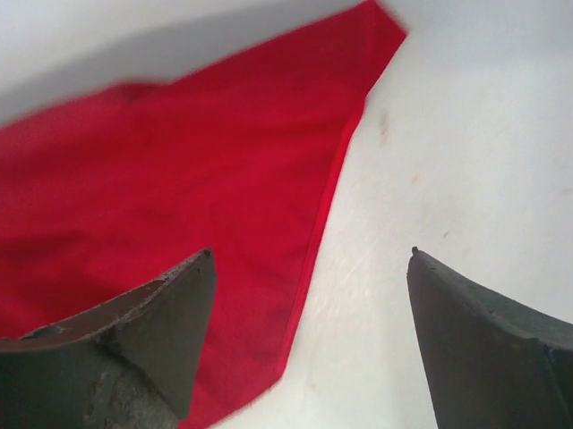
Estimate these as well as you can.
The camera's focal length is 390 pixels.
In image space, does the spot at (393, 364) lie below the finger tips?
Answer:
Yes.
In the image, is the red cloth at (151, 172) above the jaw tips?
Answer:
Yes.
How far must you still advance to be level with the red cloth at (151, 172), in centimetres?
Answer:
11.3 cm.
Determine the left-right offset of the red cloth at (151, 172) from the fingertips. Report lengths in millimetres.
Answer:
Left by 113 mm.
